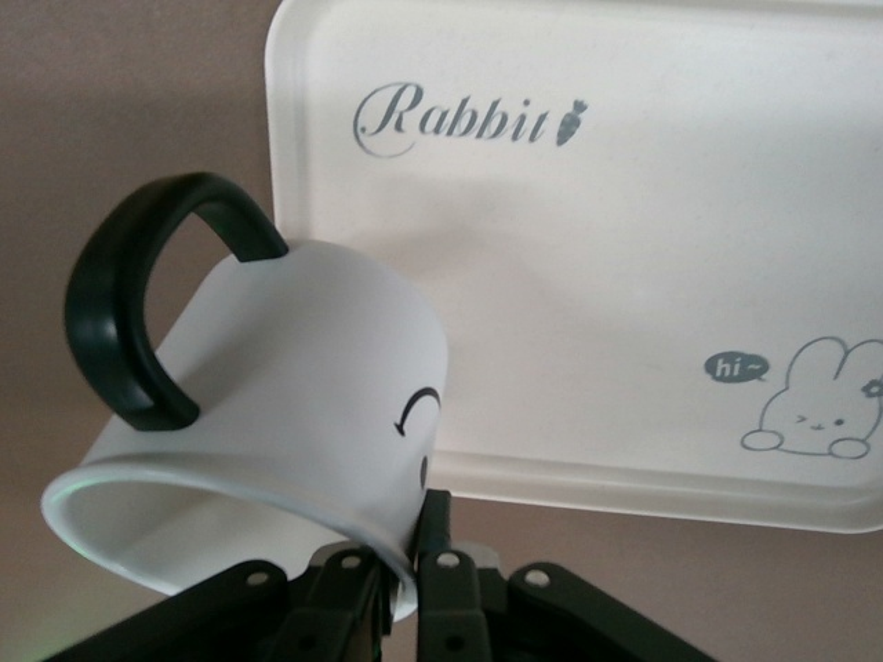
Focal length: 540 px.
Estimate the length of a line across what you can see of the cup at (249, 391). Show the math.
True size ≈ 8.8 cm
Edge pixels: (82, 371), (437, 414)
Size in the image = √((437 − 82)² + (414 − 371)²) = 358 px
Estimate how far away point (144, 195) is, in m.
0.107
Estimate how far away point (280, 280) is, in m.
0.141
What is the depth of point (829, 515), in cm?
26.3
